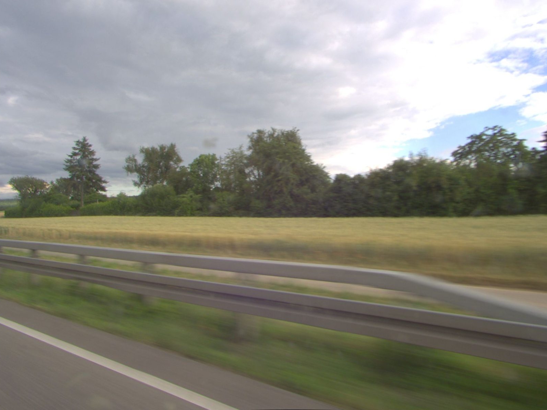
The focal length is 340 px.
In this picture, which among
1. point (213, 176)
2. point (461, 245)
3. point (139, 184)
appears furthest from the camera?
point (139, 184)

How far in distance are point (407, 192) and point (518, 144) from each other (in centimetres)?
2183

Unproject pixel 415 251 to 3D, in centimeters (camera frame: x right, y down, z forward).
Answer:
(523, 166, 1210)

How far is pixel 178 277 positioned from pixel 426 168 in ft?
94.9

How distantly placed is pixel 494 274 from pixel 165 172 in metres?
74.8

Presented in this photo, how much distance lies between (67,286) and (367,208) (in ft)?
105

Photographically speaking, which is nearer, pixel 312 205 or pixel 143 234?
pixel 143 234

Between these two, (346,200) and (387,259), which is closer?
(387,259)

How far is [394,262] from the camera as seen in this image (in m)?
12.2

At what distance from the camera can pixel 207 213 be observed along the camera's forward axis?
49.5 m

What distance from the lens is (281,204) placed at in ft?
141

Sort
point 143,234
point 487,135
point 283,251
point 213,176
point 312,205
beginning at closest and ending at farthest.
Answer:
point 283,251 → point 143,234 → point 312,205 → point 487,135 → point 213,176

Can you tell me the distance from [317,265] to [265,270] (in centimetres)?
206

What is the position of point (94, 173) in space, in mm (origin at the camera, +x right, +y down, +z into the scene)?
(-37132, -6396, 72175)

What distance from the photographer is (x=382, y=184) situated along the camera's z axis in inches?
1388

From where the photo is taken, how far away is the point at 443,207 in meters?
30.4

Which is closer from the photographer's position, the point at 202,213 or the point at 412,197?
the point at 412,197

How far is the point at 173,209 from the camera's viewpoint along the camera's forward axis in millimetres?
54063

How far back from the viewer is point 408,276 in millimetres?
10863

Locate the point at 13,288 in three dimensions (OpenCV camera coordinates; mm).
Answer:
(-5278, 1637, 7084)

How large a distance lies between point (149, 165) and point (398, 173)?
59832 millimetres

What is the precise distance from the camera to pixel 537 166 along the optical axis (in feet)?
94.2

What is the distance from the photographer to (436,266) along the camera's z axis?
442 inches
